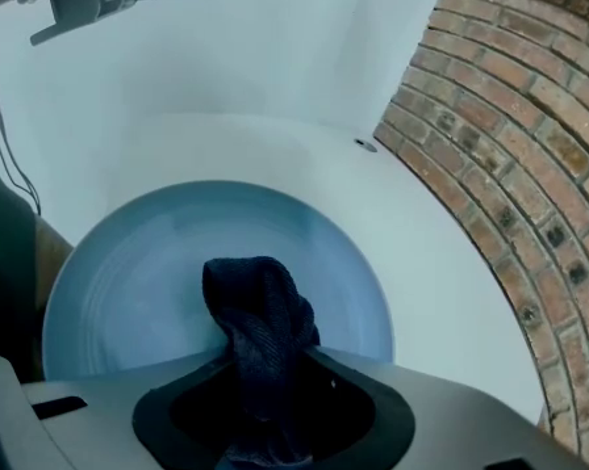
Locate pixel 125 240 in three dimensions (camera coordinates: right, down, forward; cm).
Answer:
(-13.2, 0.3, 12.5)

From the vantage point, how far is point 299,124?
45.5 cm

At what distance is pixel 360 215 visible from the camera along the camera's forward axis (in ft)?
0.910

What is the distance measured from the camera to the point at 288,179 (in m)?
0.281

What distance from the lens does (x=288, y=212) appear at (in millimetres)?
200

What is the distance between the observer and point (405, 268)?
238mm

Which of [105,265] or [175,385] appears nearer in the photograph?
[175,385]

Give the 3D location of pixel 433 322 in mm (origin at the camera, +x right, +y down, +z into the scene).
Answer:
(164, 98, 198)

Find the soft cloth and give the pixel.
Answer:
[257, 309]

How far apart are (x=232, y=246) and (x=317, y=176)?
0.194 metres

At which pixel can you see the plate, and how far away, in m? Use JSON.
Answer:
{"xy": [150, 269], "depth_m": 0.130}

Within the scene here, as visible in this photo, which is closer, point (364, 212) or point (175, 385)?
point (175, 385)

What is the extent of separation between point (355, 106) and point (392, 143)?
0.477 ft

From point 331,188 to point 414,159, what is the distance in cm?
33.6

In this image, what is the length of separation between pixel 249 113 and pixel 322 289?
428mm

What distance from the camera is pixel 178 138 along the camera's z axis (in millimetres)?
280

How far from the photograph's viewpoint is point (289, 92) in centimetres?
41.2

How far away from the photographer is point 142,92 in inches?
11.30

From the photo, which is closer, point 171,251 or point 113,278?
point 113,278
